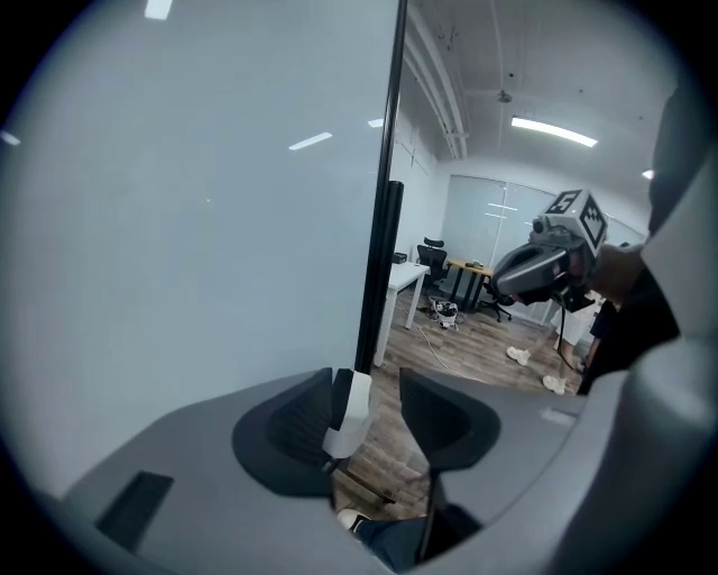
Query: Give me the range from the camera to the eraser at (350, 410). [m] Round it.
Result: About 0.14 m from the camera.
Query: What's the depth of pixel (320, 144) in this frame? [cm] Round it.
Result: It's roughly 9 cm from the lens.
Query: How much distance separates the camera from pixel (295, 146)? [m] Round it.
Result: It's roughly 0.08 m from the lens.
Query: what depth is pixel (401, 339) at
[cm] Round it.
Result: It's roughly 178 cm from the lens.
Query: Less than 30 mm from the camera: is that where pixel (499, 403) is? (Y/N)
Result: N
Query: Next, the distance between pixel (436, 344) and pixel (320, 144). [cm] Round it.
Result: That's roughly 202 cm.
